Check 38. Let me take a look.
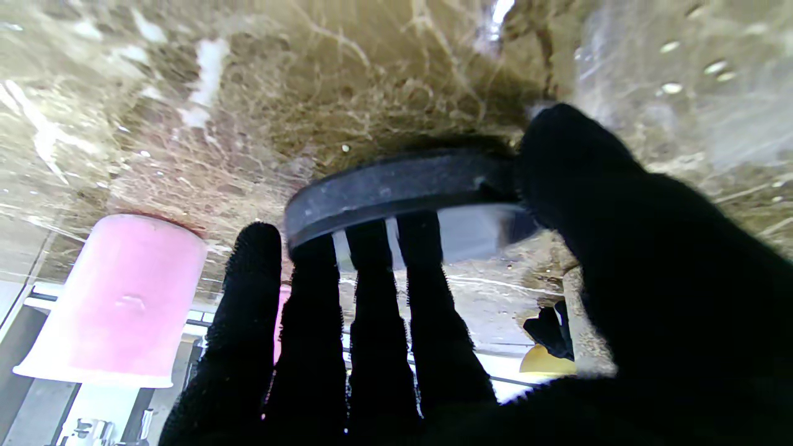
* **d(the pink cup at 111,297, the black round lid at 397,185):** 15.4cm
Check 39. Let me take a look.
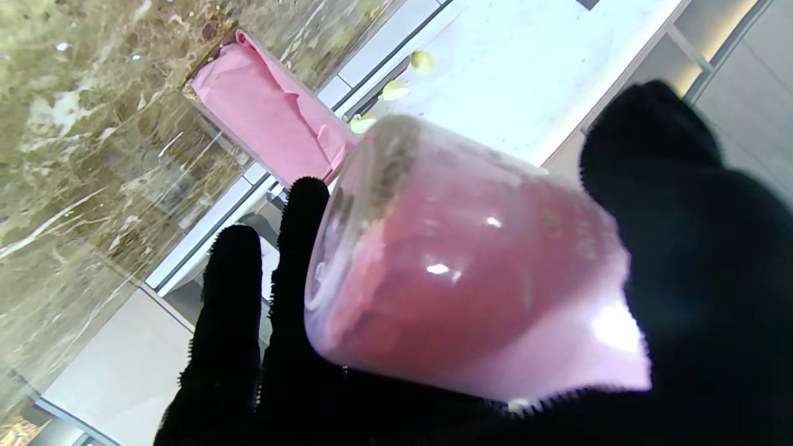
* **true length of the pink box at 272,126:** 10.1cm
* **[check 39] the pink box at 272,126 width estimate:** 5.5cm
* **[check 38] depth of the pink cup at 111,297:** 15.5cm
